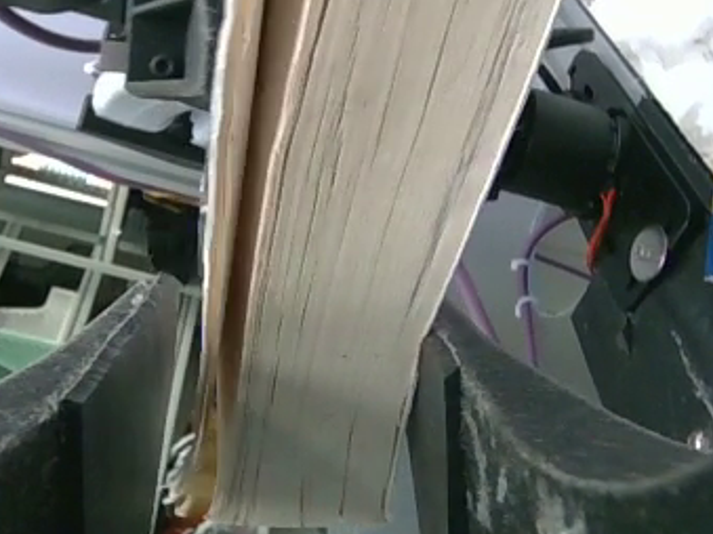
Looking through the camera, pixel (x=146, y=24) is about 0.220m away.
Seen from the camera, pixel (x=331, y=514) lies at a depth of 0.136m.
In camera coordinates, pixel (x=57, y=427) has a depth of 0.086m.
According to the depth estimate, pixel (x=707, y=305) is 0.383m from the camera.
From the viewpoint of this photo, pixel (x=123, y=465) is 0.112m away.
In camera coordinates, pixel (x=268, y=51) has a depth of 0.095m.
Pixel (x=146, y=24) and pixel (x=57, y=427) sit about 0.161m from each other.
